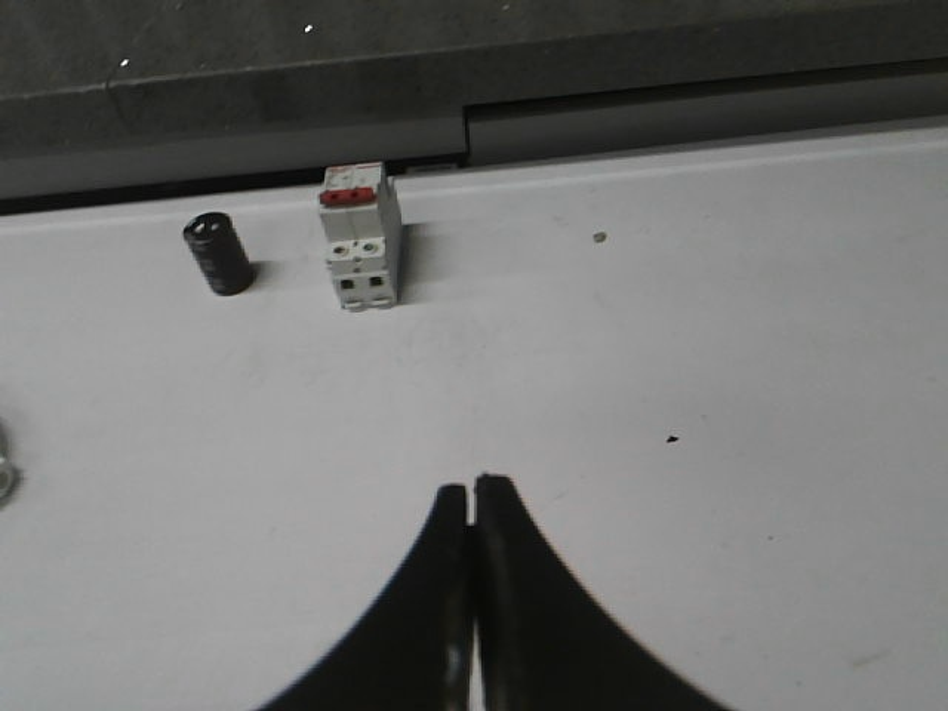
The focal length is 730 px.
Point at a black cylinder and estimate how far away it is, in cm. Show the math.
Position in the image: (215, 245)
Opposite edges: (200, 214), (239, 293)
Span in the image = √((239 − 200)² + (293 − 214)²) = 88 px
Physical span ≈ 5.4 cm
Depth = focal length × physical span / span in the image = 730 × 5.4 / 88 = 44.8 cm
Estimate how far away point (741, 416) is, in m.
0.37
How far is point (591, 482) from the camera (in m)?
0.35
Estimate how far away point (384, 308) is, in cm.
45.1
